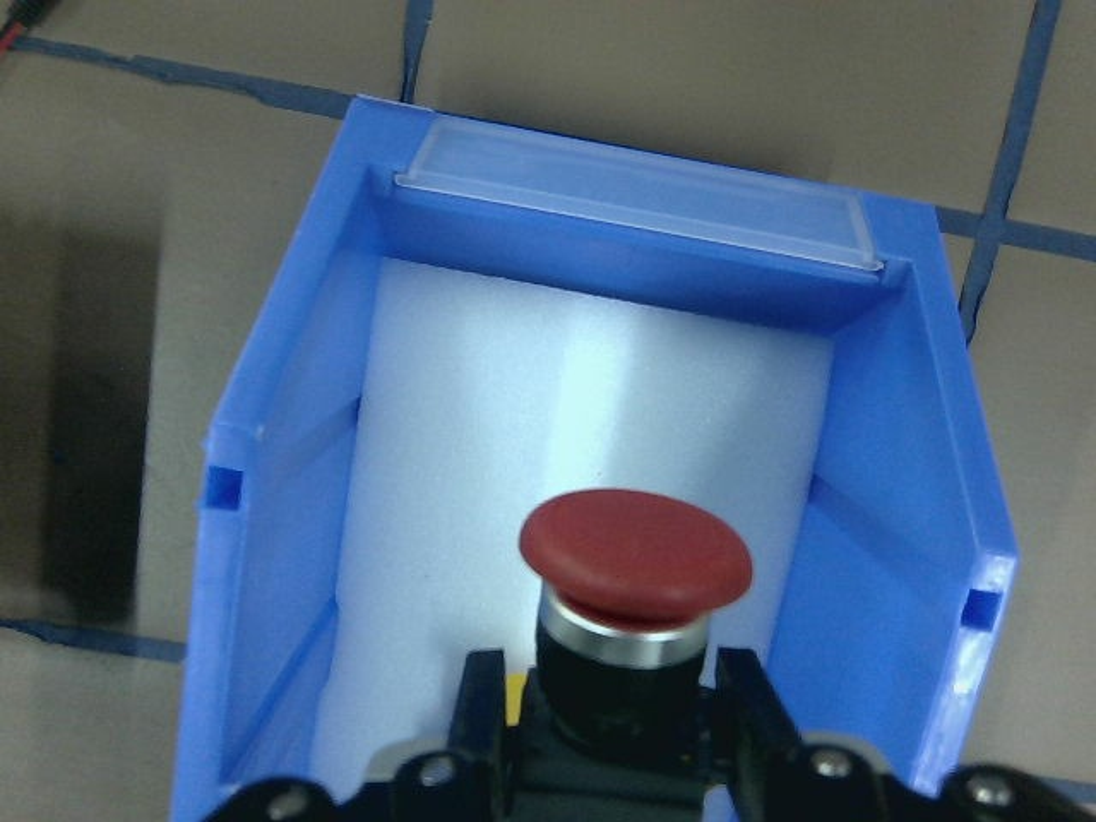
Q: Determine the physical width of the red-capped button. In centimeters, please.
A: 4.1
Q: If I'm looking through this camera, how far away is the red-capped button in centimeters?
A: 14.0
